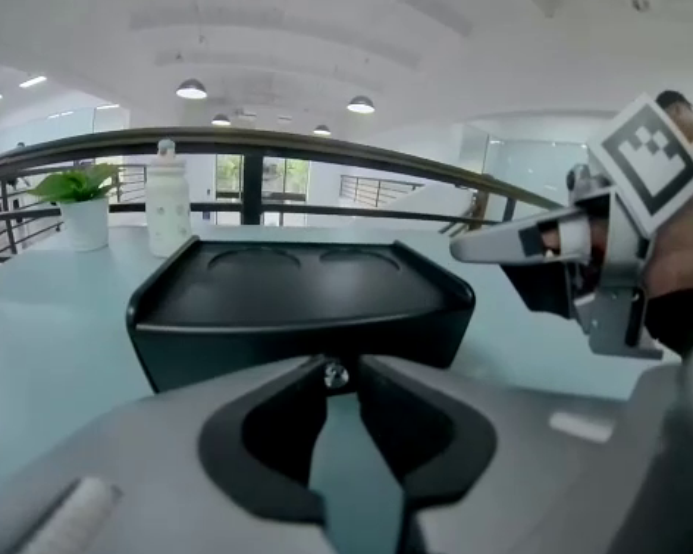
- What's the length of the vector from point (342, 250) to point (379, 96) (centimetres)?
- 679.6 centimetres
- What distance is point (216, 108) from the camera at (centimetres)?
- 472.9 centimetres
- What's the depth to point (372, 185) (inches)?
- 230.9 inches
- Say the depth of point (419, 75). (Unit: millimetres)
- 3558 millimetres
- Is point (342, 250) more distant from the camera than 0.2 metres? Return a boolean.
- true
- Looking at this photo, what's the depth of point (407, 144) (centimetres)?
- 456.9 centimetres
